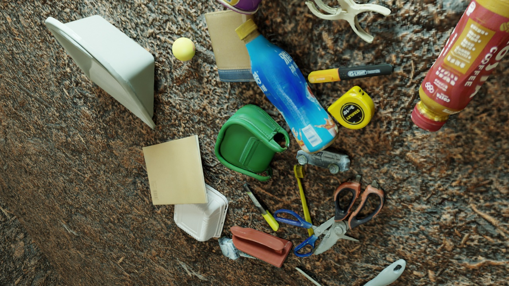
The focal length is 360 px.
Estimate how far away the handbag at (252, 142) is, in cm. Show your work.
Edge pixels: (265, 111), (232, 169)
Real size across the view ≈ 12.1 cm
Apparent size = √((265 - 232)² + (169 - 111)²) = 67 px
Depth = focal length · real size / apparent size = 360 · 12.1 / 67 = 65.0 cm
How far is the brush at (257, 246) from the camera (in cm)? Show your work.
Edge pixels: (230, 229), (289, 252)
Real size across the view ≈ 14.2 cm
Apparent size = √((289 - 230)² + (252 - 229)²) = 63 px
Depth = focal length · real size / apparent size = 360 · 14.2 / 63 = 81.1 cm
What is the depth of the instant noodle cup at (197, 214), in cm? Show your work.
Edge pixels: (205, 183), (205, 241)
Real size across the view ≈ 14.2 cm
Apparent size = 241 - 183 = 58 px
Depth = focal length · real size / apparent size = 360 · 14.2 / 58 = 88.1 cm
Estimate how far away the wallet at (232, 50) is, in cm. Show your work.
Edge pixels: (227, 10), (230, 82)
Real size across the view ≈ 11.6 cm
Apparent size = √((230 - 227)² + (82 - 10)²) = 72 px
Depth = focal length · real size / apparent size = 360 · 11.6 / 72 = 58.0 cm
